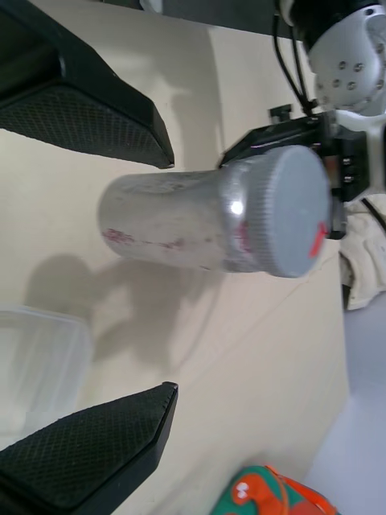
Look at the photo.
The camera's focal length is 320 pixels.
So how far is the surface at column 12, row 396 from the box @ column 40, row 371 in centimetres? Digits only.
2.6

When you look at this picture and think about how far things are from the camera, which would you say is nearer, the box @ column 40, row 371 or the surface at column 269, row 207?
surface at column 269, row 207

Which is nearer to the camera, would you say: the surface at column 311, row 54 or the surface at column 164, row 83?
surface at column 311, row 54

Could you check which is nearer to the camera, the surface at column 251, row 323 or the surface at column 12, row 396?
surface at column 12, row 396

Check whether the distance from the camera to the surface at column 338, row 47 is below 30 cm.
Yes

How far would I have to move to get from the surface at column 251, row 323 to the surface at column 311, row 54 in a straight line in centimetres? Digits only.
35.1

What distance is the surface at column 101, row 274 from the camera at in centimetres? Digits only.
29.6

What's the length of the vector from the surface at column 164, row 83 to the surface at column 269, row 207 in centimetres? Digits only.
29.1

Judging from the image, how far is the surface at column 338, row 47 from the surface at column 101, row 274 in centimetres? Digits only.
26.4

